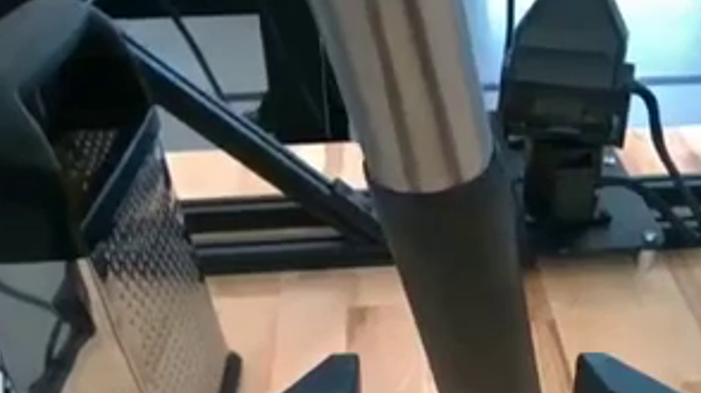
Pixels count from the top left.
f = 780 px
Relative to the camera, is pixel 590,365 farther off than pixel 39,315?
no
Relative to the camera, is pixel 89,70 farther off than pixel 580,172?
no
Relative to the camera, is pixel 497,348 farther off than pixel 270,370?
no
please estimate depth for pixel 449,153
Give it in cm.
~10.1 centimetres
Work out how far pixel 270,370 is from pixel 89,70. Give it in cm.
~21.9 centimetres
